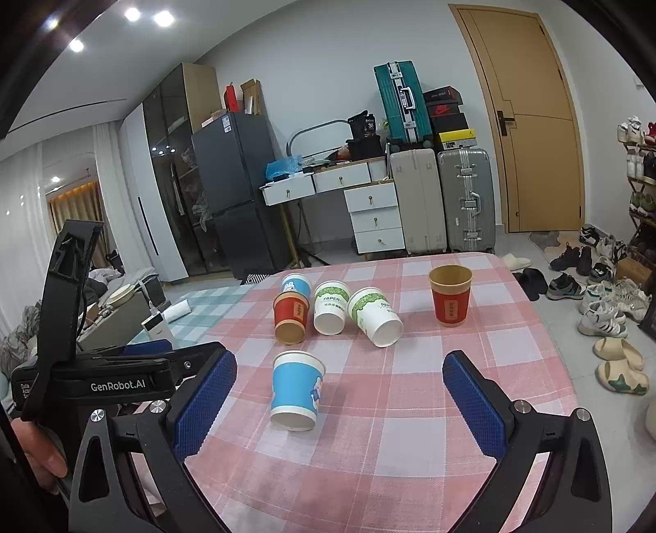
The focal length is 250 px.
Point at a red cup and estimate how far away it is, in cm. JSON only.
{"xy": [290, 306], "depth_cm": 45.5}
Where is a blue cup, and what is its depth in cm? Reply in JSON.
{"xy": [299, 372], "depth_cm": 28.7}
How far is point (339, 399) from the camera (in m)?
0.310
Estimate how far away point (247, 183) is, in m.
1.771
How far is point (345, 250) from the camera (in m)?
2.292
